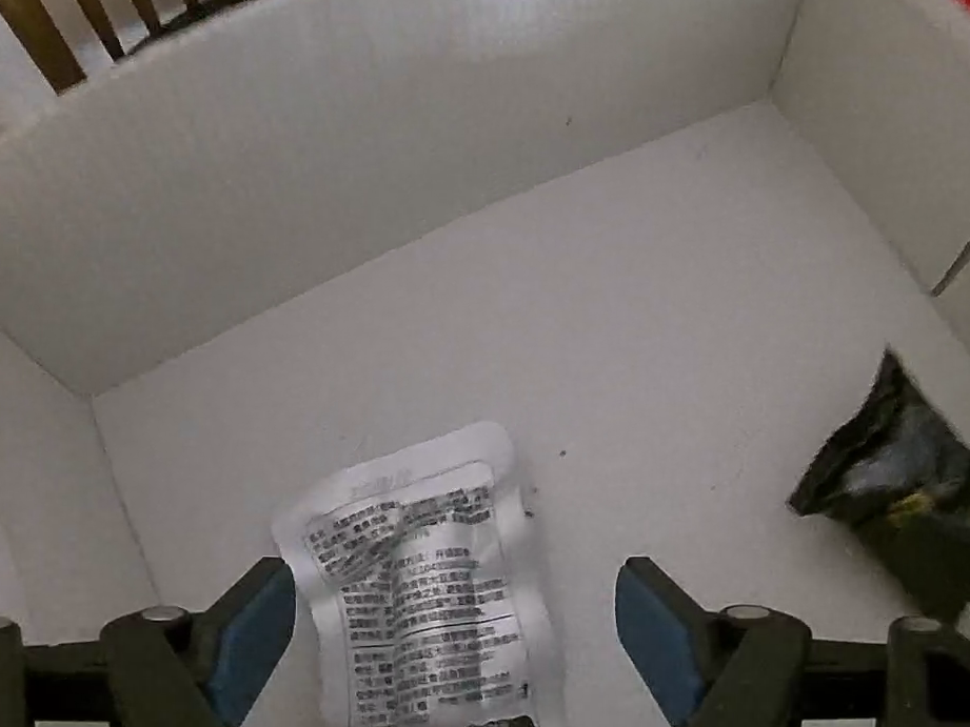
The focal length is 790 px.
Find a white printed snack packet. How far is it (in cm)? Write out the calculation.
Location: (409, 556)
Endpoints: (320, 651), (541, 601)
Span in pixels = √((541 - 320)² + (651 - 601)²) = 227 px
Real span ≈ 5.9 cm
Distance from the camera = focal length × real span / span in pixels = 790 × 5.9 / 227 = 20.5 cm
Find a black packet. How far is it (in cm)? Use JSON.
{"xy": [894, 465], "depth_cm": 18.2}
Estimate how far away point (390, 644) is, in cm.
19.0
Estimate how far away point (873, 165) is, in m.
0.233
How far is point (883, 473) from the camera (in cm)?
18.2
